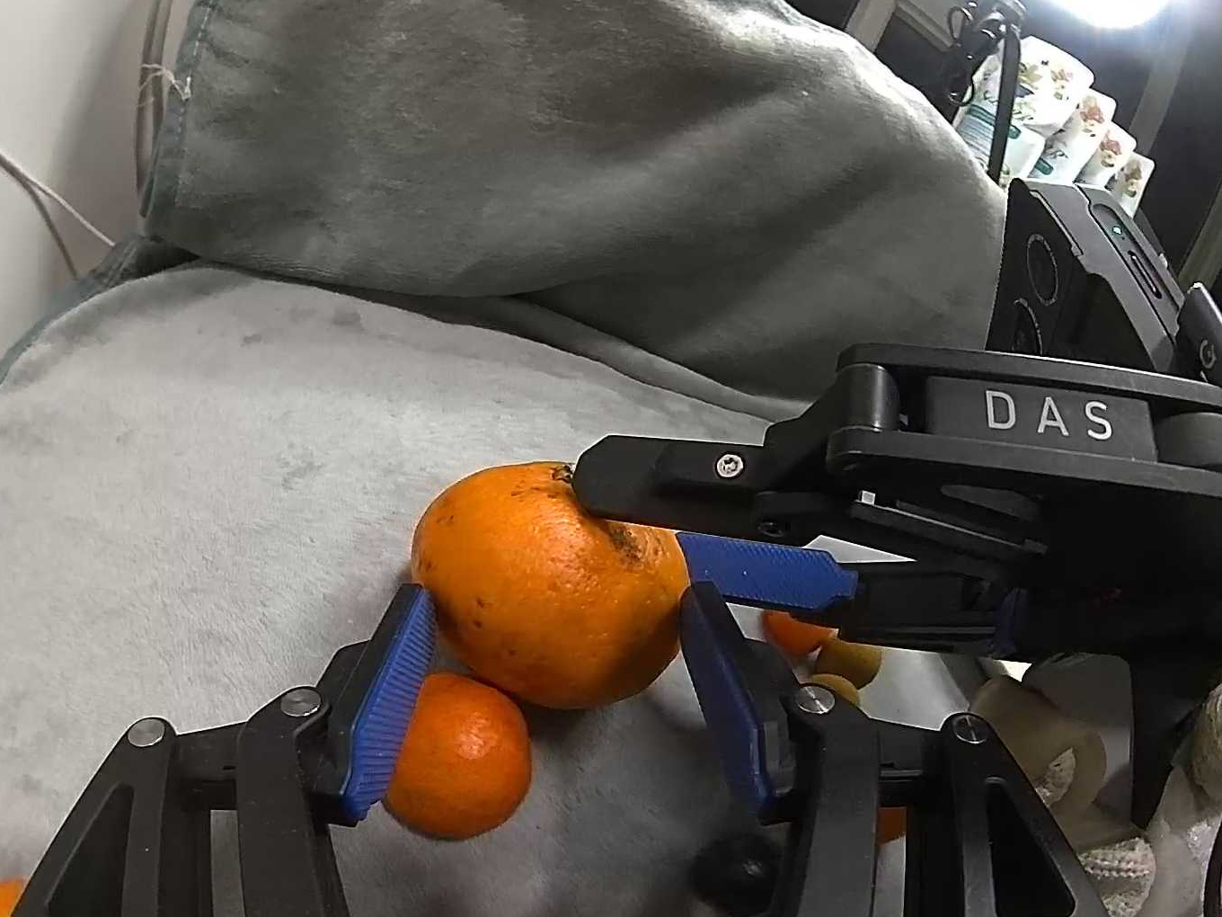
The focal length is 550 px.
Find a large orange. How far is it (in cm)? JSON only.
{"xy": [556, 601], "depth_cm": 11.1}
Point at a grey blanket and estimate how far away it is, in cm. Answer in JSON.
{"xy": [601, 127], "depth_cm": 20.1}
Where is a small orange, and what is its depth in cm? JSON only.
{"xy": [461, 772], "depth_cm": 10.1}
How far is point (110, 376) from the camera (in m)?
0.164
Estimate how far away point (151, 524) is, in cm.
13.7
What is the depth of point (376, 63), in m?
0.183
